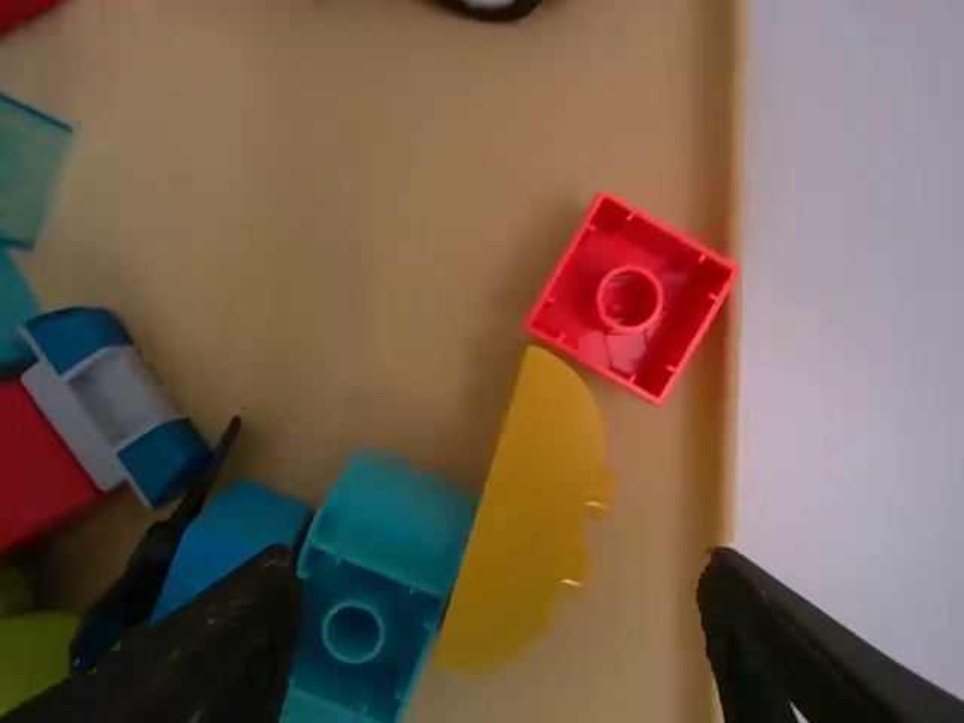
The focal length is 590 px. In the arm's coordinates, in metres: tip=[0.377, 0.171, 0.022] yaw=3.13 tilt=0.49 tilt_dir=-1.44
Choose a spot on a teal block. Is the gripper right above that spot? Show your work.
Teal block: at (386, 564)
Spot straight below the gripper: (504, 552)
Gap right in the picture ≈ -0.025 m
Gap up in the picture ≈ -0.004 m
Picture right, in the arm's axes = (cos(yaw), sin(yaw)) = (cos(3.13), sin(3.13)) = (-1.000, 0.012)
Picture up, in the arm's axes = (-sin(yaw), cos(yaw)) = (-0.012, -1.000)
Move = gap right × picture right + gap up × picture up = -0.025 × (-1.000, 0.012) + (-0.004) × (-0.012, -1.000) = (0.025, 0.004) m
Target = tip + move = (0.377, 0.171) + (0.025, 0.004) = (0.402, 0.175) m
Distance to move = √(0.025² + 0.004²) = 0.025 m
Lined up (within 0.02 m)? 0.025 ≥ 0.02, so no
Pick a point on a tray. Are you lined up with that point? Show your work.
Tray: at (375, 196)
Spot straight below the gripper: (504, 552)
Gap right in the picture ≈ -0.032 m
Gap up in the picture ≈ 0.077 m
Picture right, in the arm's axes = (cos(yaw), sin(yaw)) = (cos(3.13), sin(3.13)) = (-1.000, 0.012)
Picture up, in the arm's axes = (-sin(yaw), cos(yaw)) = (-0.012, -1.000)
Move = gap right × picture right + gap up × picture up = -0.032 × (-1.000, 0.012) + 0.077 × (-0.012, -1.000) = (0.031, -0.077) m
Target = tip + move = (0.377, 0.171) + (0.031, -0.077) = (0.408, 0.094) m
Distance to move = √(0.031² + (-0.077)²) = 0.083 m
Lined up (within 0.02 m)? 0.083 ≥ 0.02, so no
